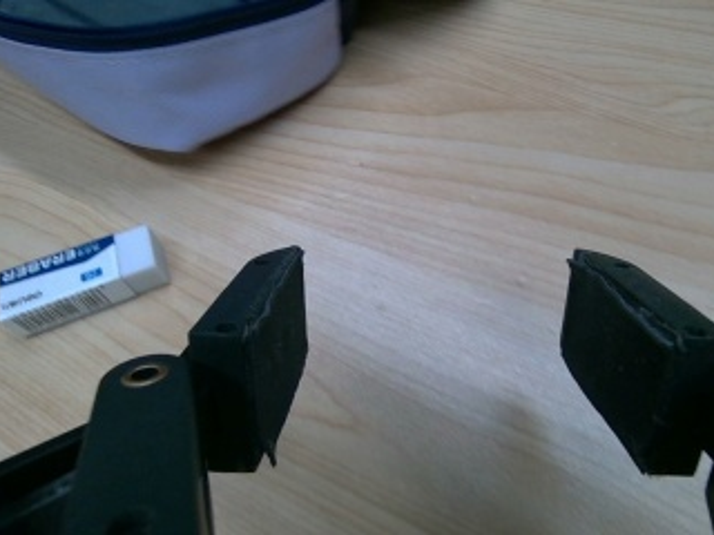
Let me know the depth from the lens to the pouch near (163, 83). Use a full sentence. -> The pouch near (163, 83) is at a depth of 0.155 meters.
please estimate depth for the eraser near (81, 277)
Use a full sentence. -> From the lens, the eraser near (81, 277) is about 0.142 meters away.
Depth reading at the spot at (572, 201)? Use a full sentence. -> The camera is separated from the spot at (572, 201) by 0.151 meters.
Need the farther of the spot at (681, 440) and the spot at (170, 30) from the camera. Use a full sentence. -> Depth comparison of the spot at (681, 440) and the spot at (170, 30): the farther is the spot at (170, 30).
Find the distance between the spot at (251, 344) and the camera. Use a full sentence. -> Measured from the camera, the spot at (251, 344) is 0.072 meters away.
